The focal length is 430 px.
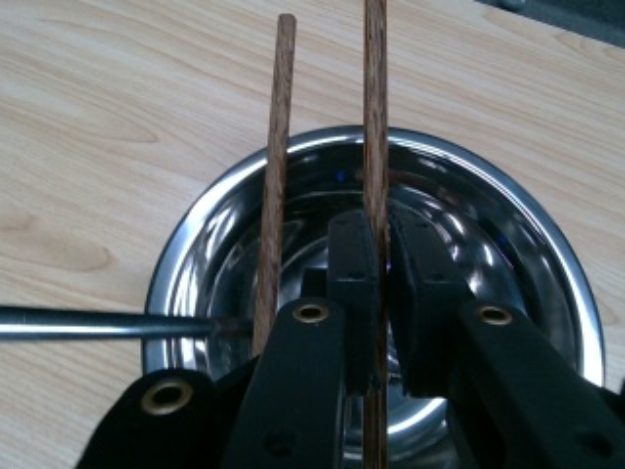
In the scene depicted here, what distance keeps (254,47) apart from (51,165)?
0.12 metres

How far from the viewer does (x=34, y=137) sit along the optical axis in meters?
0.22

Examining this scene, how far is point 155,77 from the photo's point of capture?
0.775ft

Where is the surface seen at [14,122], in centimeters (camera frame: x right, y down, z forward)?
(-15.0, -5.7, 22.4)

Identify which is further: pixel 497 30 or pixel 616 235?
pixel 497 30

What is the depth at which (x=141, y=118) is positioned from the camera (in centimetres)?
22.4

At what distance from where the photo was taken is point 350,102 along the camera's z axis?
8.96 inches

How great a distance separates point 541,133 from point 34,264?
0.25 m

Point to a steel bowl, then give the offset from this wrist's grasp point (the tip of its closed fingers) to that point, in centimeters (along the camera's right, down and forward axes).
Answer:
(516, 229), offset (5.4, -0.8, 3.1)

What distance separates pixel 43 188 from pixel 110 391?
10.2 cm

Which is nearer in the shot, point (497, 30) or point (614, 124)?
point (614, 124)

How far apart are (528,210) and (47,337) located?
147 mm

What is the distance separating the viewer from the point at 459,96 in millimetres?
229

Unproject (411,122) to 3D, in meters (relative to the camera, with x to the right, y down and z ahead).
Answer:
(0.053, -0.060, 0.222)

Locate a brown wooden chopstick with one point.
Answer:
(375, 118)

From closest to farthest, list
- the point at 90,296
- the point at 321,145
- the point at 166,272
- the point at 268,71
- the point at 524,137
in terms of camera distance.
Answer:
the point at 166,272
the point at 321,145
the point at 90,296
the point at 524,137
the point at 268,71

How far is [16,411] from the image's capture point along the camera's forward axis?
0.546 ft

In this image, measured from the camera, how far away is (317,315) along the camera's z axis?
0.228 ft

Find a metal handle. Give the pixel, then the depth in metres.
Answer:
(55,321), 0.111 metres

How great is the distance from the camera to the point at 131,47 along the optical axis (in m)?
0.25
